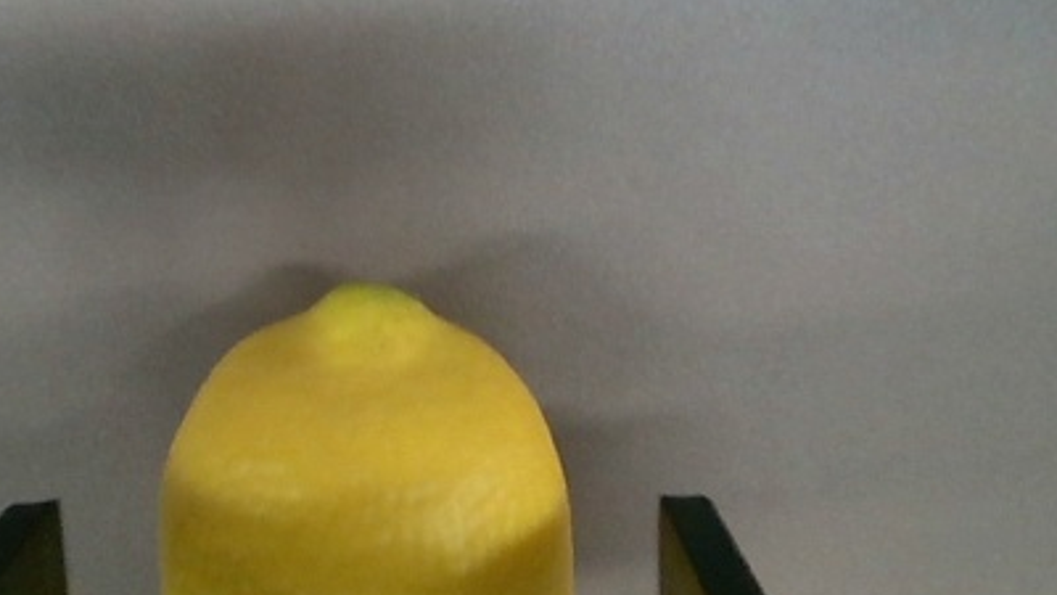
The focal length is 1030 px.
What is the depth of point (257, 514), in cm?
13.6
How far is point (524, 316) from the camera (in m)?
0.189
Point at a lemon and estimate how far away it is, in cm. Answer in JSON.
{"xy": [365, 511], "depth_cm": 13.3}
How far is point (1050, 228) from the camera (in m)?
0.186
